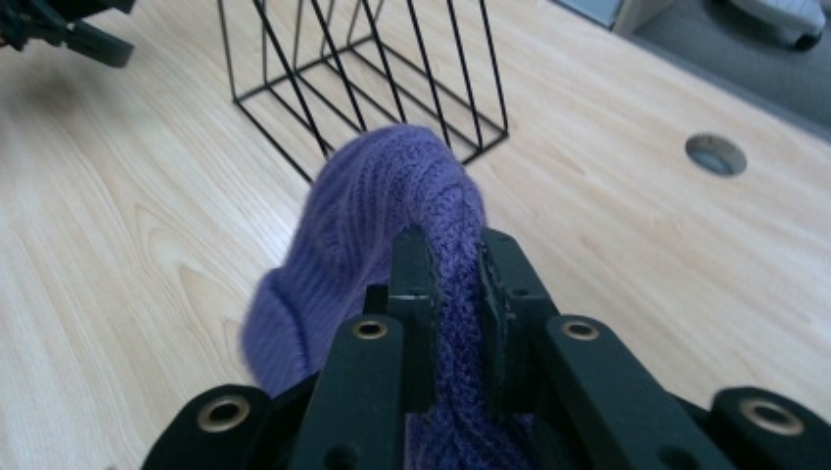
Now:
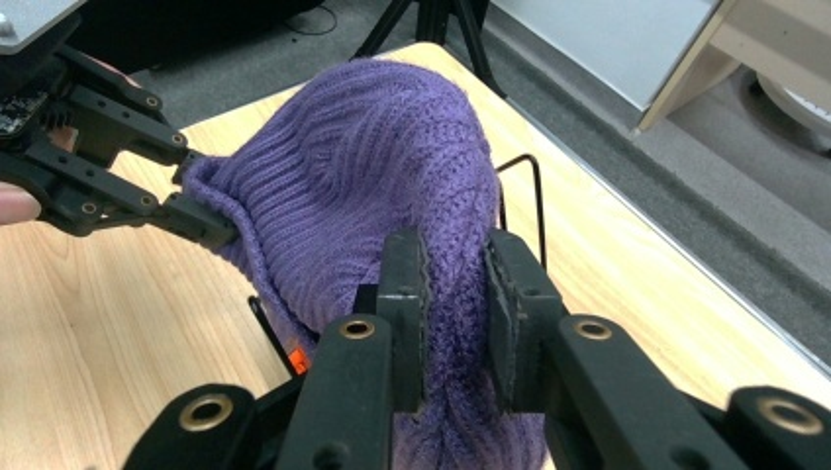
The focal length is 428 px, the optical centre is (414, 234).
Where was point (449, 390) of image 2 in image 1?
moved
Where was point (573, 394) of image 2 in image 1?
on the gripper
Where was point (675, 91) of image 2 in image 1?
[637, 0]
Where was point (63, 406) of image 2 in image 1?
[70, 183]
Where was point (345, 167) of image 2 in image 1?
moved
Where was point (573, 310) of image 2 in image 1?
[527, 83]
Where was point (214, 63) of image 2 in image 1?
hidden
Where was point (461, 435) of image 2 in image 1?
moved
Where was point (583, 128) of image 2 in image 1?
hidden
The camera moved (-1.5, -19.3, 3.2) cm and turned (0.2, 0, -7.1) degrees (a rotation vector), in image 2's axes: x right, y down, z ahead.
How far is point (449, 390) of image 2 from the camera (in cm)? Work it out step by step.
In image 1: it moved, so can't triangulate
Estimated depth ≈ 8.8 cm
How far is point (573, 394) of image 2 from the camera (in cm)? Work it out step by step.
In image 1: it moves with the camera, so can't triangulate
Estimated depth ≈ 6.2 cm
